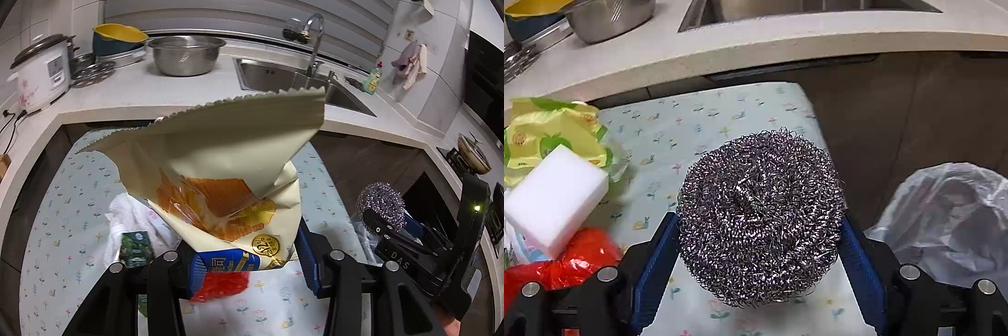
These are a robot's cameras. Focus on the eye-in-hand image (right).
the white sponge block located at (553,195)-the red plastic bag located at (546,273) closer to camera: red plastic bag
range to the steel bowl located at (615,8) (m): 0.51
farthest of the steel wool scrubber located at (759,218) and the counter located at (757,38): counter
